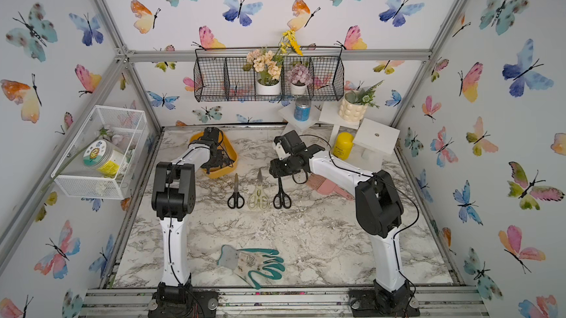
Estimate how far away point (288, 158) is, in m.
0.84
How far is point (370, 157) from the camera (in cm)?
110.8
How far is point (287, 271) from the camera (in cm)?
82.1
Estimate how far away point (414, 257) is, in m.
0.85
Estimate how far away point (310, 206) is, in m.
0.97
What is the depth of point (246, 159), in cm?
112.0
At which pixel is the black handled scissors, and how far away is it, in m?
(237, 199), 0.983 m
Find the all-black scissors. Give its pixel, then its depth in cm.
(280, 200), 98.3 cm
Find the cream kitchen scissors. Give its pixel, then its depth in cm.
(259, 198), 98.3 cm
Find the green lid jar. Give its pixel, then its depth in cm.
(97, 152), 65.3 cm
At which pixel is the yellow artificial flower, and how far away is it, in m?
(291, 35), 0.833 m
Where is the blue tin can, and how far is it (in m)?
(303, 106), 0.984 m
